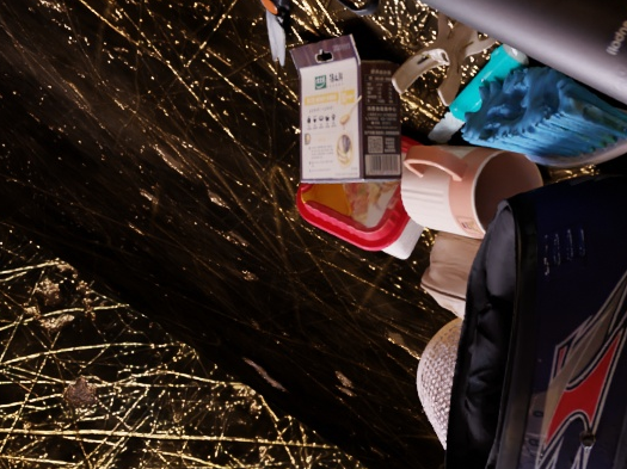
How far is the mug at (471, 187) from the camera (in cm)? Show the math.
Edge pixels: (402, 165), (542, 185)
Actual span ≈ 12.6 cm
Span in pixels = √((542 - 402)² + (185 - 165)²) = 141 px
Focal length ≈ 1100 px
Distance = focal length · actual span / span in pixels = 1100 · 12.6 / 141 = 98.3 cm
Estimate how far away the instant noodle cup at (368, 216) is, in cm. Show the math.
Edge pixels: (296, 194), (424, 229)
Actual span ≈ 13.2 cm
Span in pixels = √((424 - 296)² + (229 - 194)²) = 133 px
Distance = focal length · actual span / span in pixels = 1100 · 13.2 / 133 = 109.2 cm
